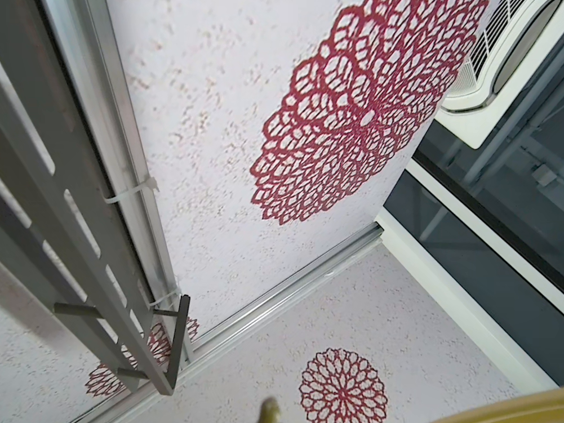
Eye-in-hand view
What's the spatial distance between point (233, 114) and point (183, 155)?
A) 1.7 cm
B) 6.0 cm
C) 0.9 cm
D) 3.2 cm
B)

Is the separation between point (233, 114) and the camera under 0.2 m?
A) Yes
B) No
B)

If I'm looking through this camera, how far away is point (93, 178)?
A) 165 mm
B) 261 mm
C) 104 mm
B)

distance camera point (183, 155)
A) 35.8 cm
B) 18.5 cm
A)

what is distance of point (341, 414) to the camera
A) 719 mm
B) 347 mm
A)

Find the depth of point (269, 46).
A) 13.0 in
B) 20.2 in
A)

